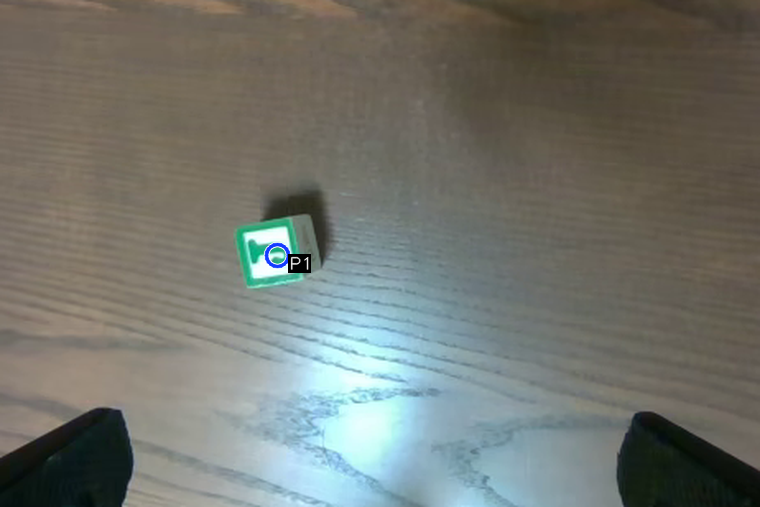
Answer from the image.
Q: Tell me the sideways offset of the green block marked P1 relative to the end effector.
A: 0.042 m to the left
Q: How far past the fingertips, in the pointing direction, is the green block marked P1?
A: around 0.150 m
